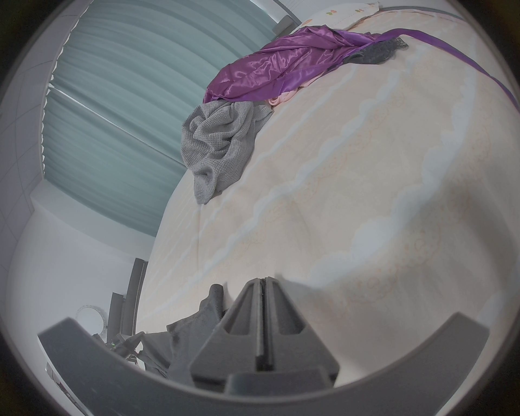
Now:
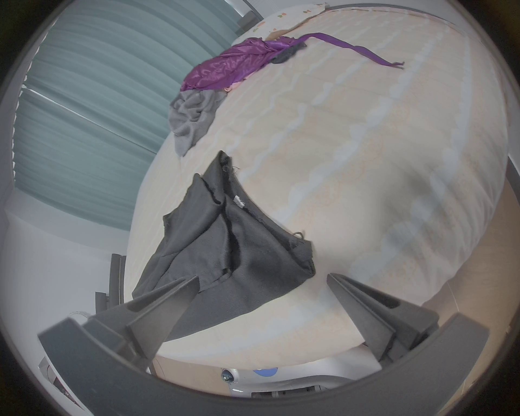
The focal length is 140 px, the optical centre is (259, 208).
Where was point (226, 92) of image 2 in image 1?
[271, 106]
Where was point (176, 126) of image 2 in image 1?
[192, 160]
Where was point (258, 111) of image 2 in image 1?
[387, 188]
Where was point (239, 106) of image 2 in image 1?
[307, 140]
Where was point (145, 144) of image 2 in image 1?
[175, 155]
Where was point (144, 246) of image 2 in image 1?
[156, 297]
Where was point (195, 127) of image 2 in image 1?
[218, 170]
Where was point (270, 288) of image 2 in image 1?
out of view
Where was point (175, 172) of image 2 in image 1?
[192, 223]
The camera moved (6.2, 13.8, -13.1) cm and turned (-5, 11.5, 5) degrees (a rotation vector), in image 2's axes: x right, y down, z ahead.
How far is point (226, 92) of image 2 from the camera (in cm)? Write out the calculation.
In image 1: (271, 106)
Lens distortion: too large to triangulate
Depth ≈ 35.8 cm
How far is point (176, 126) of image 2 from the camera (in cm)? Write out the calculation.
In image 1: (192, 160)
Lens distortion: too large to triangulate
Depth ≈ 31.9 cm
